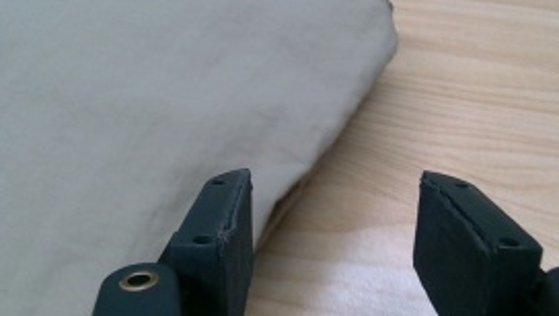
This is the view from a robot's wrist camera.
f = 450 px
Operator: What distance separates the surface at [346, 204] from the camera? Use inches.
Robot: 6.9
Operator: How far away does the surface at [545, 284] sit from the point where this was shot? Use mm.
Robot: 67
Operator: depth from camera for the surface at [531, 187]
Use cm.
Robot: 16.6
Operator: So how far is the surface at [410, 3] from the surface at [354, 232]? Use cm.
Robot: 16.1
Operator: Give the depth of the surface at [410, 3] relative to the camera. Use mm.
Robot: 263
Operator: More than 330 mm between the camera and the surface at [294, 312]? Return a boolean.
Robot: False
